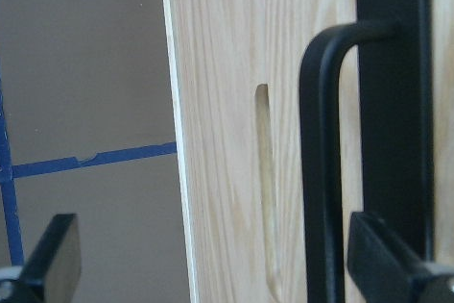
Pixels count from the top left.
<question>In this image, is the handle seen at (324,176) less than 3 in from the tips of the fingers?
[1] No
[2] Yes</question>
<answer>2</answer>
